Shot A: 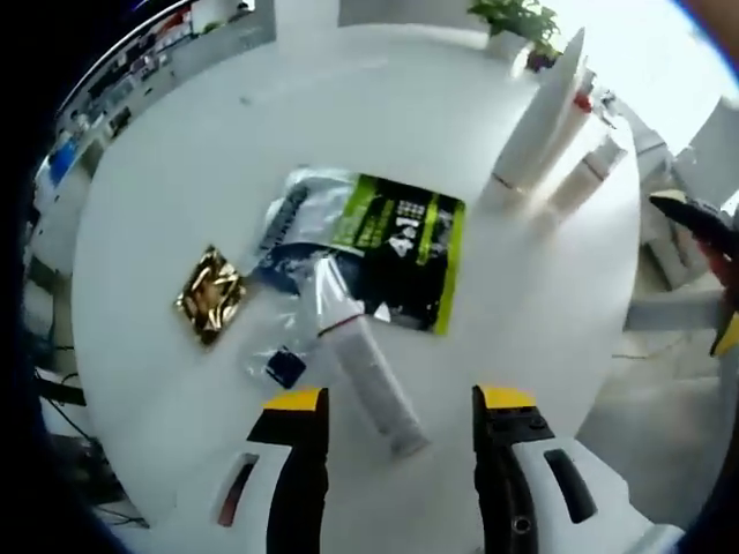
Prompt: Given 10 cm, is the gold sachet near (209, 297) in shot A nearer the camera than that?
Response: no

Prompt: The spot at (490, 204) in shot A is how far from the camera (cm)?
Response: ~20.5 cm

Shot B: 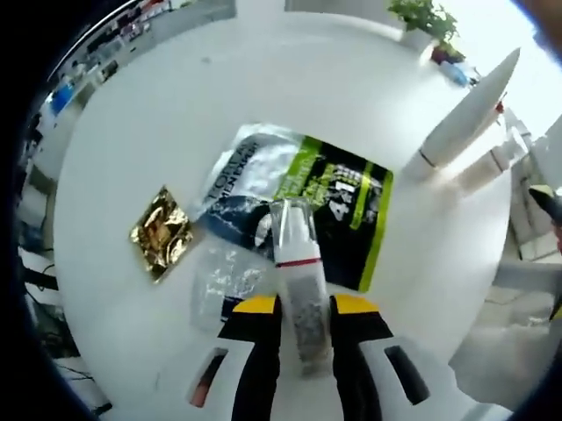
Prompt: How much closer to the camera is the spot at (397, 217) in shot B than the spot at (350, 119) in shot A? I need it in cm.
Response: 8.2 cm

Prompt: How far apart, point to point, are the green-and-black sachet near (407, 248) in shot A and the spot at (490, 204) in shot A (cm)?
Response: ~9.7 cm

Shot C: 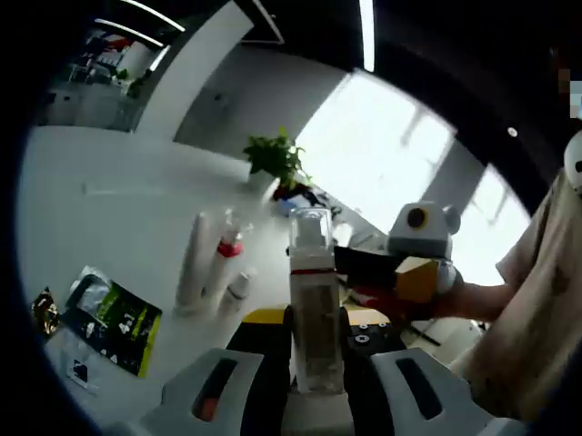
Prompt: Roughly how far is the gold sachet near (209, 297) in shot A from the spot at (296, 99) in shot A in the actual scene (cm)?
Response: ~28.9 cm

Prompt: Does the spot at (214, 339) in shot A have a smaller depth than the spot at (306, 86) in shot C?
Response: yes

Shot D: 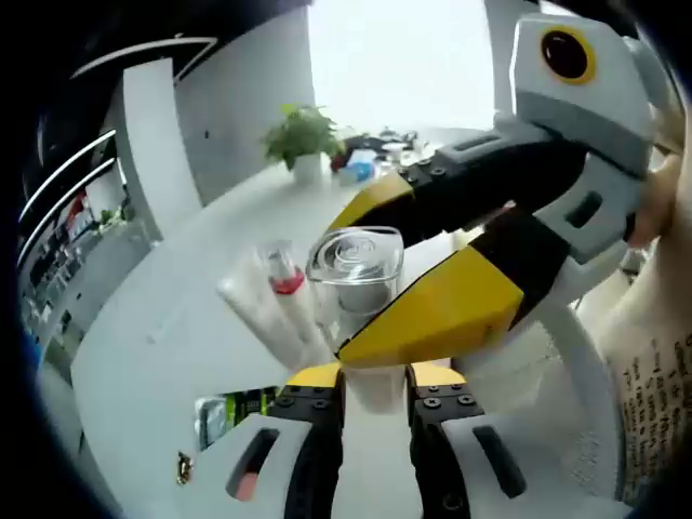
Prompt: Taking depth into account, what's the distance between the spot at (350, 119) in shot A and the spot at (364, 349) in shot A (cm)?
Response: ~25.4 cm

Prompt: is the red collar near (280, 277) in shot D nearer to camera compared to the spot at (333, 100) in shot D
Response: yes

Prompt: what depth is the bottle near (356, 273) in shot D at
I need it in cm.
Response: ~6.7 cm

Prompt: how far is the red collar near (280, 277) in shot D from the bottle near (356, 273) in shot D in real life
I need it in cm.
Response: ~19.0 cm

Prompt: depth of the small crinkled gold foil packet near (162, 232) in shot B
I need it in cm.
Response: ~12.5 cm

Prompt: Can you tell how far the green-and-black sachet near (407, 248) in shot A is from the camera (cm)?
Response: ~17.6 cm

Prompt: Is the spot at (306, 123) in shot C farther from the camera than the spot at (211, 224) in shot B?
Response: yes

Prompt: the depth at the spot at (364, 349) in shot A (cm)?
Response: ~12.2 cm

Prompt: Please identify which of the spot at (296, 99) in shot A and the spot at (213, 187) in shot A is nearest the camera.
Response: the spot at (213, 187) in shot A

